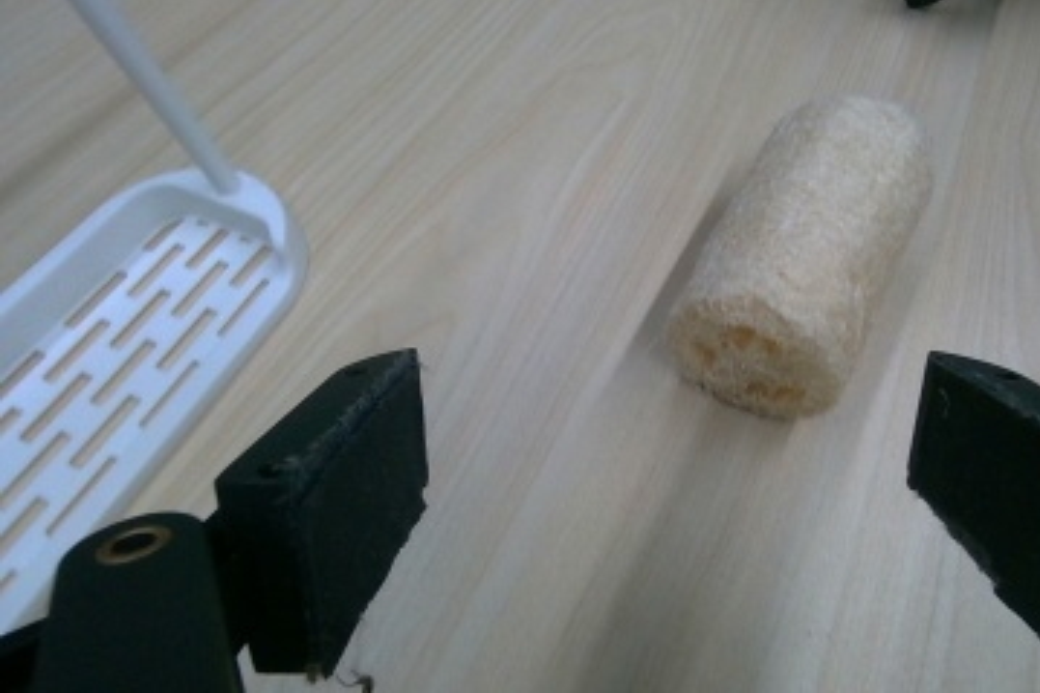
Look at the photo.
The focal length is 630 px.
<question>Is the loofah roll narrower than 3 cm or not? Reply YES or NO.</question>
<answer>NO</answer>
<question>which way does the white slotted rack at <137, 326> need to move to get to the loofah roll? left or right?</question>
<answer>right</answer>
